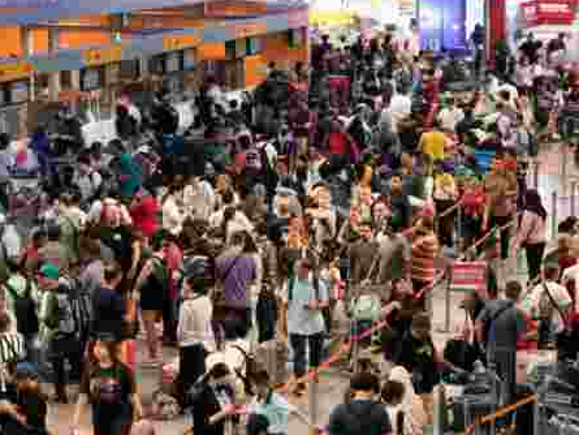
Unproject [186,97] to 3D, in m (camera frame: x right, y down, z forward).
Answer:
(-1.68, -1.97, 32.18)

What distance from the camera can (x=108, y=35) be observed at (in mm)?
33640

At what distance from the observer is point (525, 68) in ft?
123

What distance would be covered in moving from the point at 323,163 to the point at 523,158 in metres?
3.10

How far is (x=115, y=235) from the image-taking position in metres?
18.7

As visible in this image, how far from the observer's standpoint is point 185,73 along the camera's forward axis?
1345 inches

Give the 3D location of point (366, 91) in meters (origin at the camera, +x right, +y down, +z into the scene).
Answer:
(1.26, -2.06, 32.09)

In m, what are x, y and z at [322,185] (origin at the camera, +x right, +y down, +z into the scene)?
(0.34, -0.34, 20.75)

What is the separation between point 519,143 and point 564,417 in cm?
1192

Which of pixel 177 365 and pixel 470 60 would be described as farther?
pixel 470 60

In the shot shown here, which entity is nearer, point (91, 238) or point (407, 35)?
point (91, 238)

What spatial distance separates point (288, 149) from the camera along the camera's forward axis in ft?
87.1

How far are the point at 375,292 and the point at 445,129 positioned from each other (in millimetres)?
9177

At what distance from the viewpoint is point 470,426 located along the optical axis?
1476 cm

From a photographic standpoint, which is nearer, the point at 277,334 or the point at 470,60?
the point at 277,334

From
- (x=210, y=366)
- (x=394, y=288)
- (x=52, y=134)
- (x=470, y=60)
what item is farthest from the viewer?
(x=470, y=60)

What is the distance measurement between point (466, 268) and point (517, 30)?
26710mm

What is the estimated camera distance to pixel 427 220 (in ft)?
62.5

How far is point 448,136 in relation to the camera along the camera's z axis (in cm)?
2616

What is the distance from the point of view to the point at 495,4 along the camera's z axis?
4283 cm

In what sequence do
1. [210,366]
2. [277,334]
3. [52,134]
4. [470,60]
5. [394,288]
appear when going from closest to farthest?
[210,366] → [394,288] → [277,334] → [52,134] → [470,60]

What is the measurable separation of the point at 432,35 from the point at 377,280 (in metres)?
26.9

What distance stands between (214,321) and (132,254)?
2.06m
